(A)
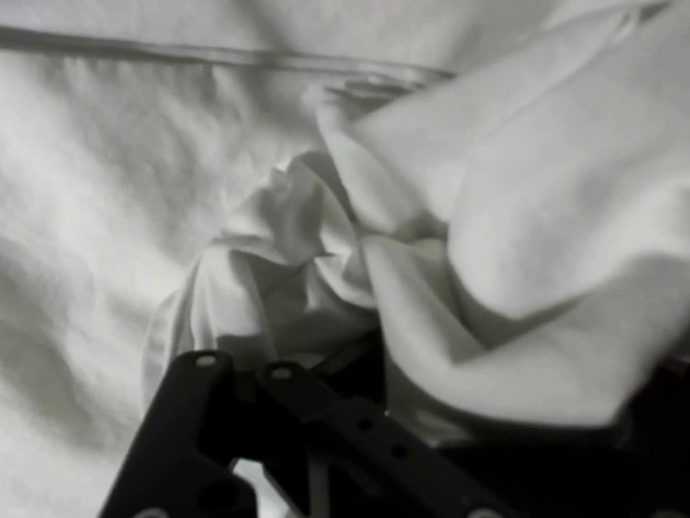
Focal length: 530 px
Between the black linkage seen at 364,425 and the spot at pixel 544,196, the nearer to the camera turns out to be the black linkage seen at 364,425.
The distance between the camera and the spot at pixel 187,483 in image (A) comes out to 8.3 cm.
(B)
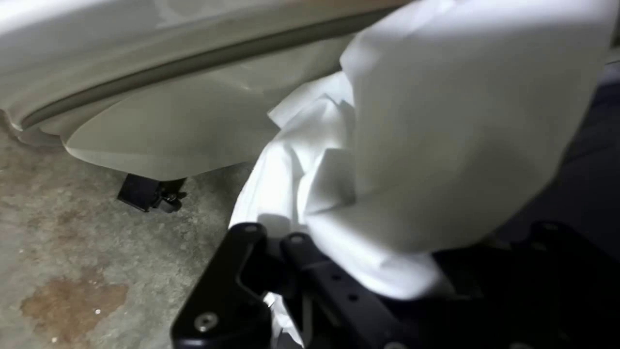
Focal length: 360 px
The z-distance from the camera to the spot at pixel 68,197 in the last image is 96.4 cm.
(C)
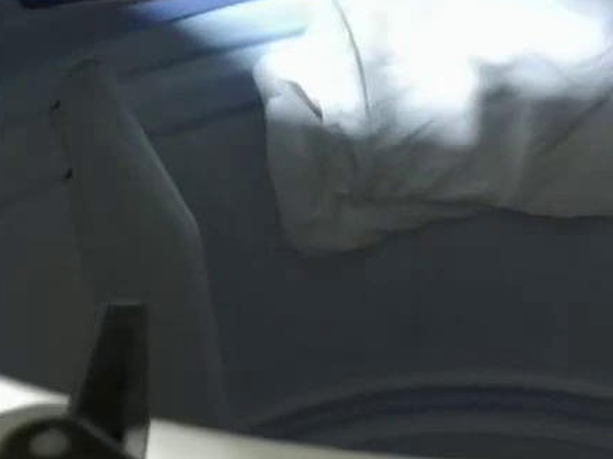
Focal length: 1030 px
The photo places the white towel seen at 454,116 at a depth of 75.6 cm.
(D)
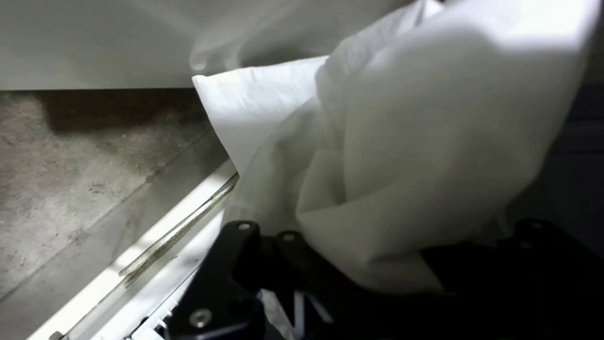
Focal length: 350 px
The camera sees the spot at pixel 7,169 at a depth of 62.0 cm.
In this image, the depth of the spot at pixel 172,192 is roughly 77.5 cm.
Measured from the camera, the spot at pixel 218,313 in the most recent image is 8.4 cm away.
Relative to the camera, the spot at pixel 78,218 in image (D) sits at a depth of 67.9 cm.
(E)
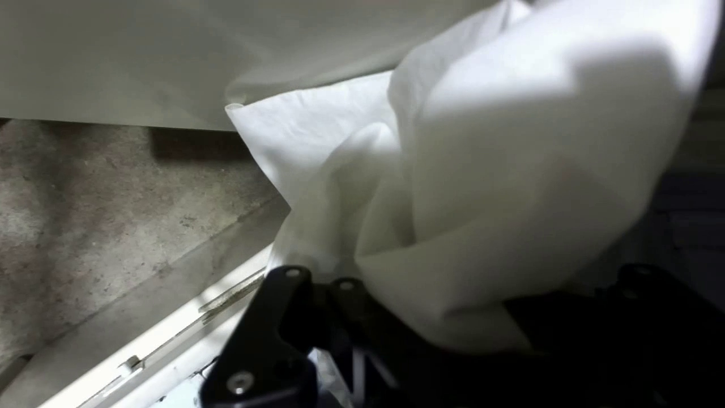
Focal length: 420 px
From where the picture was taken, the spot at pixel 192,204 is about 79.5 cm away.
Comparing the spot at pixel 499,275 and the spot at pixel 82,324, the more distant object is the spot at pixel 82,324.
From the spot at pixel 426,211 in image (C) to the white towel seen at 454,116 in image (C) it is 8.1 cm.
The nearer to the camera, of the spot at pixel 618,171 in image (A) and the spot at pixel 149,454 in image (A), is the spot at pixel 149,454 in image (A).
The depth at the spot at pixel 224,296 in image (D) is 9.0 cm.
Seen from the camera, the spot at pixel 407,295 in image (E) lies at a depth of 10.8 cm.
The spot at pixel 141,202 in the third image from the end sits 70.7 cm from the camera.
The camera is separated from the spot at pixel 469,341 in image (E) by 9.6 cm.
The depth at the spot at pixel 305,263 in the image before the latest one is 10.3 cm.
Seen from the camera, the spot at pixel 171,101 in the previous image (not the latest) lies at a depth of 78.7 cm.
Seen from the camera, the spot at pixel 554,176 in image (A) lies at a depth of 11.7 cm.
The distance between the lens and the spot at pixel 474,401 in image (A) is 10.4 cm.
